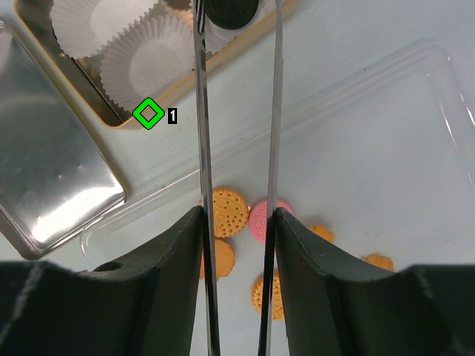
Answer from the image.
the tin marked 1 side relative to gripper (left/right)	left
